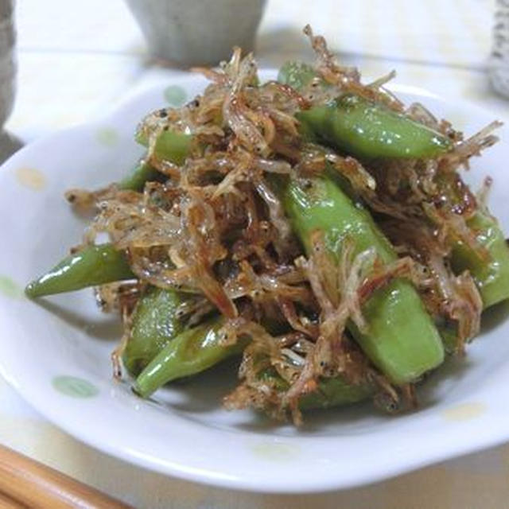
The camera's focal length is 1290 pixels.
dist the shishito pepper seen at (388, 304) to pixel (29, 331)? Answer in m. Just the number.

0.090

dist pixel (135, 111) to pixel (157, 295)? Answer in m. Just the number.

0.095

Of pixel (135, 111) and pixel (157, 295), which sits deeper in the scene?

pixel (135, 111)

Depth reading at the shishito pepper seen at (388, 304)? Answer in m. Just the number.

0.314

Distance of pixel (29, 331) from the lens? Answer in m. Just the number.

0.324

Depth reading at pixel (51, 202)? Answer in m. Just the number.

0.377

